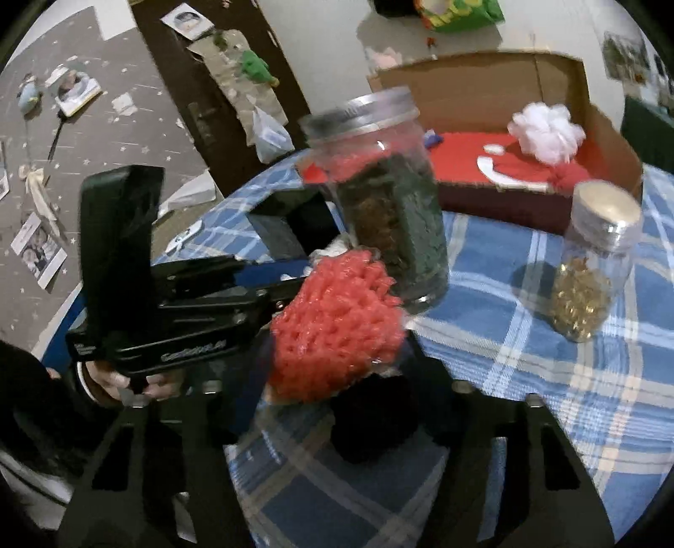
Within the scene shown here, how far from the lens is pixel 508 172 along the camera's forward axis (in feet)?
0.752

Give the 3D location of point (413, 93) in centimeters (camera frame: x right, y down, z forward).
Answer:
(13.9, -30.6, 36.5)

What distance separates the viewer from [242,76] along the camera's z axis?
3.612ft

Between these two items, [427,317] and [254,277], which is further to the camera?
[254,277]

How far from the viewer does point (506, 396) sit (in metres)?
0.097

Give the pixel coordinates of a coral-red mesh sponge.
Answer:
(337, 320)

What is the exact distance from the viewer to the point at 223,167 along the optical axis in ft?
4.025

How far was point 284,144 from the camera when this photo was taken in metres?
1.286

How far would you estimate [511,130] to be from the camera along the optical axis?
238mm

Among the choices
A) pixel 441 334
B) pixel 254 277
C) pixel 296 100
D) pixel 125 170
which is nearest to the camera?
pixel 125 170

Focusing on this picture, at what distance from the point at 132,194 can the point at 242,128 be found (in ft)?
4.667

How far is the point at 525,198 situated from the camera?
0.476ft

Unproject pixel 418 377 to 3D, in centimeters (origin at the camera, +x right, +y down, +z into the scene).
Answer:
(3.1, 4.0, 8.7)

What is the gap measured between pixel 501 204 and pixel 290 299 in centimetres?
16.7

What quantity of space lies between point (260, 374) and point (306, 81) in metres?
1.804

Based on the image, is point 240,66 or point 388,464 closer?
point 388,464

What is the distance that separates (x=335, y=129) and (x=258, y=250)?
230 millimetres

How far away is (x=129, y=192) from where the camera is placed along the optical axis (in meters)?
0.097
